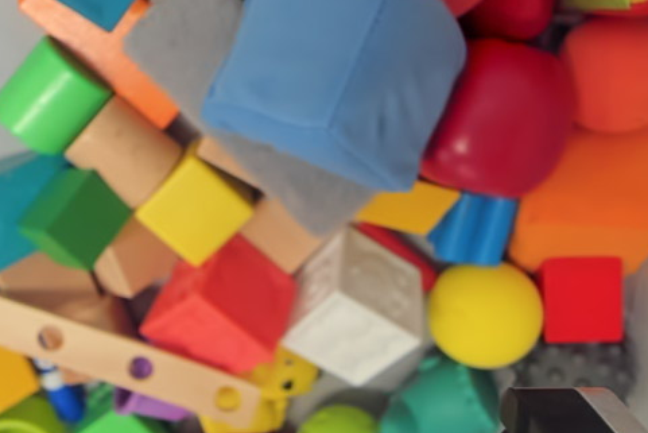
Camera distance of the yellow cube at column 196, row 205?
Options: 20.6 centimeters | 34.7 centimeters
34.7 centimeters
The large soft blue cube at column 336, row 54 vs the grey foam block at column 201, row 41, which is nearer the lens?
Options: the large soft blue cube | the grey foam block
the large soft blue cube
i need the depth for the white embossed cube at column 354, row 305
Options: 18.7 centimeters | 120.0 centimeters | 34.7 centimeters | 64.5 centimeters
34.7 centimeters
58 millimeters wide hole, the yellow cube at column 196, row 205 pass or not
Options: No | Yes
Yes
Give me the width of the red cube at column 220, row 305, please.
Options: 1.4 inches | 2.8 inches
2.8 inches
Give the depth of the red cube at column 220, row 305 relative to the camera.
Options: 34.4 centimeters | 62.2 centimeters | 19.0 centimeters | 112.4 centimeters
34.4 centimeters
